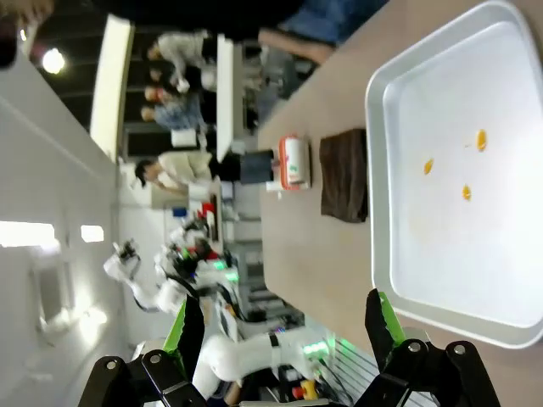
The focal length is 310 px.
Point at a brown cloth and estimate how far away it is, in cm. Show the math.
Pixel: (342, 153)
Edges: (342, 132), (344, 221)
Size in the image = √((344 − 342)² + (221 − 132)²) = 89 px
Physical size ≈ 16.9 cm
Depth = focal length × physical size ÷ size in the image = 310 × 16.9 ÷ 89 = 58.9 cm
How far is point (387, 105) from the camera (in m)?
0.445
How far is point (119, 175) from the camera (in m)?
5.193
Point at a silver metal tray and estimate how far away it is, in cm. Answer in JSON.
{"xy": [456, 262], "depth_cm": 32.5}
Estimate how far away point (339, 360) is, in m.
0.843
